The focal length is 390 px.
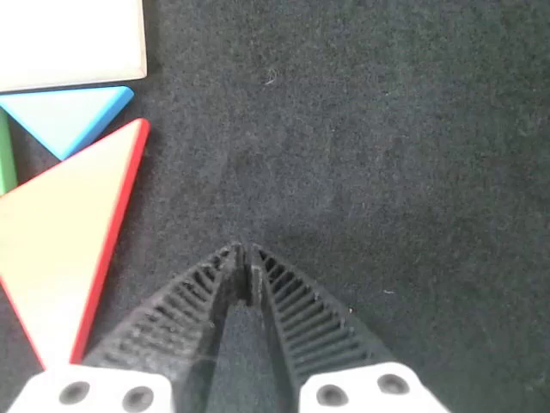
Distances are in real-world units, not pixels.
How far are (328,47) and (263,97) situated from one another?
31 millimetres

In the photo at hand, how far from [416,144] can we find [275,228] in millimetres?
61

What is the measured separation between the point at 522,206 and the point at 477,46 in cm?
6.2

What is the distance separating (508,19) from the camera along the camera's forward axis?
147mm

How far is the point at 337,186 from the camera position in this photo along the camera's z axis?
0.479 ft

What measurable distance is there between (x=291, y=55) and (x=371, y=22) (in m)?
0.033

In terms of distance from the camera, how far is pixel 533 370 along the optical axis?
139 millimetres

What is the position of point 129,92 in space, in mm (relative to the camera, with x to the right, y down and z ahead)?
(-53, -41, 148)

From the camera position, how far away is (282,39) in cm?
15.0

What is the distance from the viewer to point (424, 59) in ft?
0.485

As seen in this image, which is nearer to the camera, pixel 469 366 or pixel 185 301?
pixel 185 301

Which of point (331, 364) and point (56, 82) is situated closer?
point (331, 364)

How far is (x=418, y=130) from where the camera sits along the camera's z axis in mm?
146

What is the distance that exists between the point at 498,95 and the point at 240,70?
9.7 cm

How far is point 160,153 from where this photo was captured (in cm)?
14.9

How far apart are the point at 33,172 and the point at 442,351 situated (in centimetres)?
16.3

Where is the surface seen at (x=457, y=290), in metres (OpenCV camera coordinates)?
(0.068, 0.032, 0.142)

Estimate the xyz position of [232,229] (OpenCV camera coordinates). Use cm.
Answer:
(-1.4, 1.1, 14.6)

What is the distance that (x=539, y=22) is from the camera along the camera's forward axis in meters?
0.147

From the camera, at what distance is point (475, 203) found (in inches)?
5.66

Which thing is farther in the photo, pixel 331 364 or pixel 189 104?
pixel 189 104
